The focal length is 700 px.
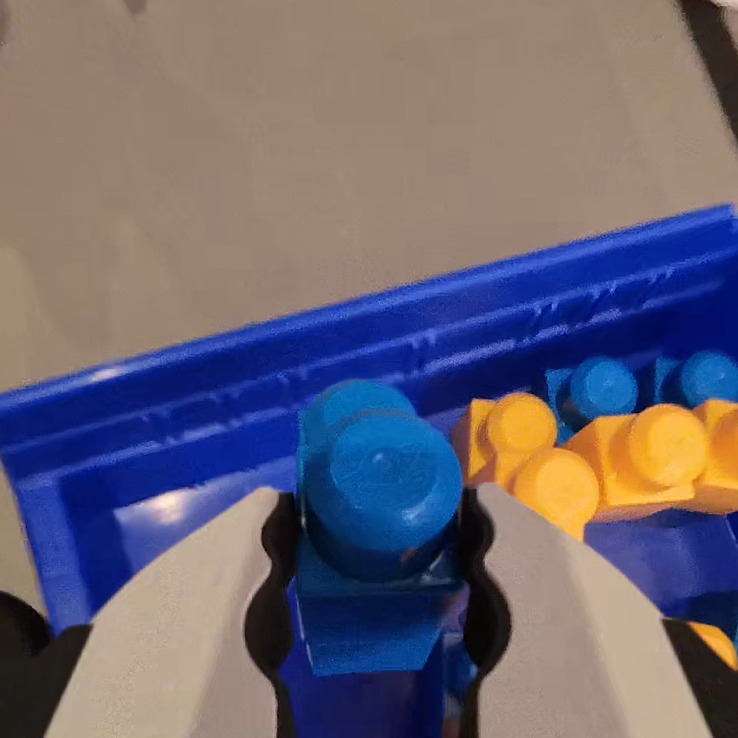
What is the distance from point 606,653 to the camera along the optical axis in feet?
0.267

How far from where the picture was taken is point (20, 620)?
25.6 centimetres

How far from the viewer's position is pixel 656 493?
230mm

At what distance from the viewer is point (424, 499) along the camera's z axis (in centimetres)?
10.9

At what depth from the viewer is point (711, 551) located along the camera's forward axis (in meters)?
0.301

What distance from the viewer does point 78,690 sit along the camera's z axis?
0.077m

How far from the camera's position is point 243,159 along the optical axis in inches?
14.19

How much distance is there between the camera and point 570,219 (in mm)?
365
